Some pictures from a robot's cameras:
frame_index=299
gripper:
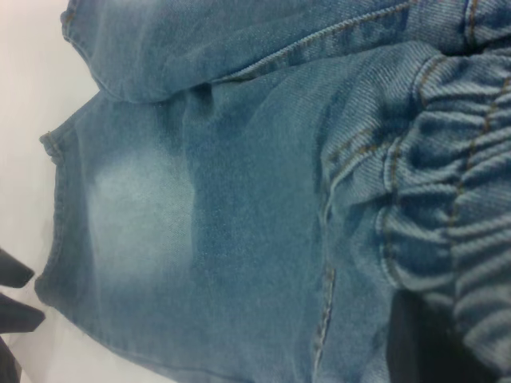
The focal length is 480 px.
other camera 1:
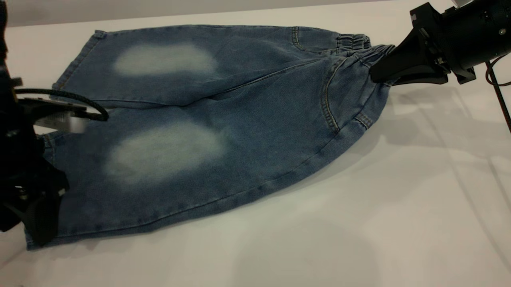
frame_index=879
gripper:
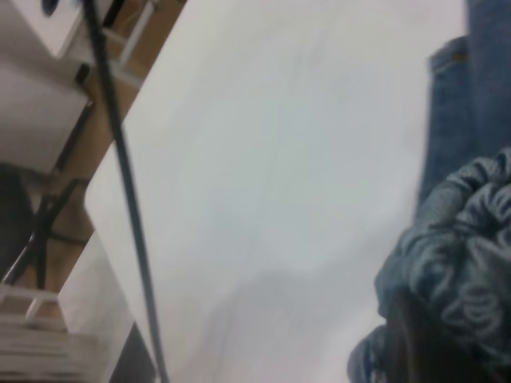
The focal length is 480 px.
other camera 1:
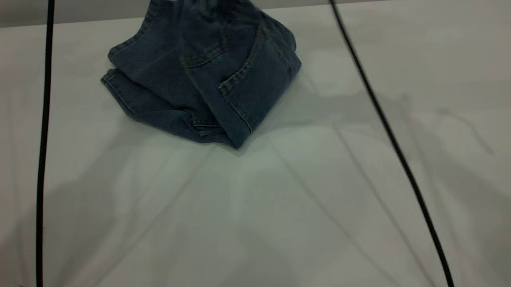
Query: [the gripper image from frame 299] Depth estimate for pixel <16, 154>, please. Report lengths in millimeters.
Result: Pixel <16, 154> appears at a camera distance of 617 millimeters.
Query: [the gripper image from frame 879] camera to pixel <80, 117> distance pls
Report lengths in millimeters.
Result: Pixel <80, 117> is at a depth of 3323 millimeters.
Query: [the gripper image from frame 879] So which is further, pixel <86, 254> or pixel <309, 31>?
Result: For pixel <86, 254> versus pixel <309, 31>, the deeper object is pixel <86, 254>.
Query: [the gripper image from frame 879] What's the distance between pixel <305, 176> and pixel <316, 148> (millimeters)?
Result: The distance of pixel <305, 176> from pixel <316, 148> is about 27 millimeters.
